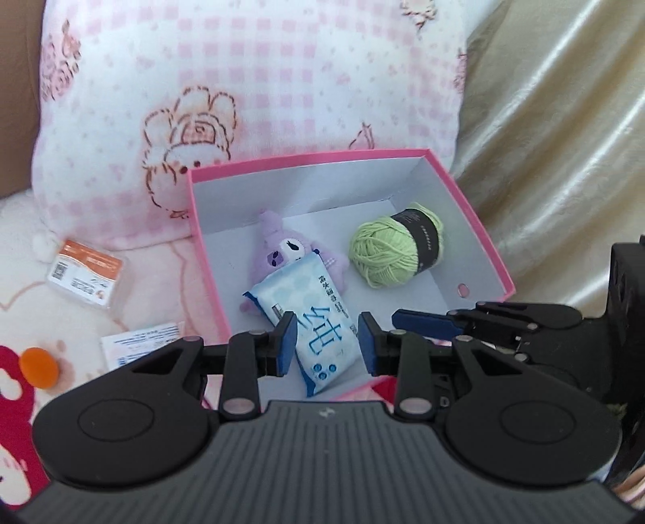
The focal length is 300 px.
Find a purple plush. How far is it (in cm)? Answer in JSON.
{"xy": [283, 246], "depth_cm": 29.5}
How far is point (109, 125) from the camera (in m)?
0.204
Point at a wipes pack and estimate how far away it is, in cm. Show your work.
Pixel: (301, 288)
Edge pixels: (278, 269), (342, 372)
Span in the image = √((342 − 278)² + (372 − 269)²) = 121 px
Real span ≈ 11.4 cm
Depth = focal length × real span / span in the image = 300 × 11.4 / 121 = 28.3 cm
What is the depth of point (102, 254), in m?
0.231
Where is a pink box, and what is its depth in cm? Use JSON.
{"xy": [323, 195], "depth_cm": 35.1}
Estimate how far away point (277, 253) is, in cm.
29.4
